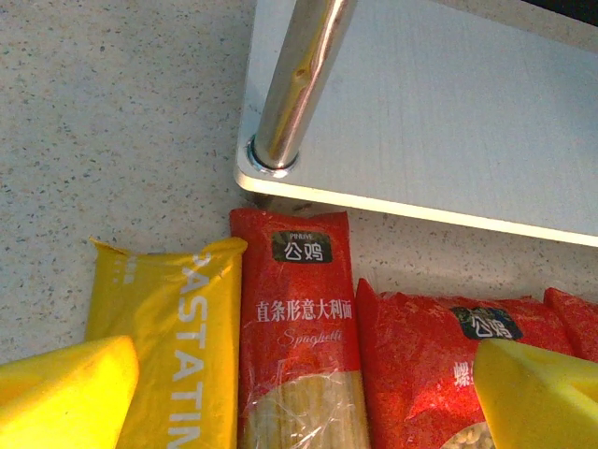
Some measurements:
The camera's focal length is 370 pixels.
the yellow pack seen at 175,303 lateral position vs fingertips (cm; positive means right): -7.2
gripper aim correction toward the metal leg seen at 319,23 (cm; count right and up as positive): (+0.4, +7.8)
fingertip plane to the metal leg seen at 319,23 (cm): 7.7
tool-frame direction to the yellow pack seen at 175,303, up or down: down
